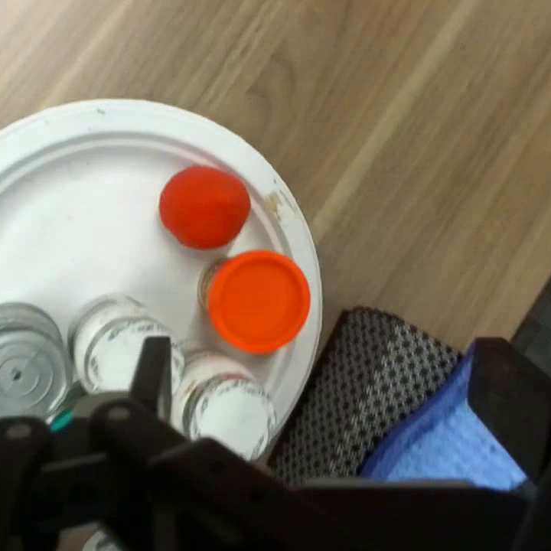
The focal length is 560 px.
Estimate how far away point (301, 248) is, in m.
0.312
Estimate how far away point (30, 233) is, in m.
0.286
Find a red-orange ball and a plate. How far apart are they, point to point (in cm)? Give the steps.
Red-orange ball: at (203, 196), depth ≈ 26.7 cm
Plate: at (36, 232), depth ≈ 28.7 cm
Difference in the image plane ≈ 8.7 cm
Depth difference = 28.7 − 26.7 = 2.0 cm
Total distance = √(difference in the image plane² + depth difference²) = √(8.7² + 2.0²) = 8.9 cm
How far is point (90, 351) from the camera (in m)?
0.224
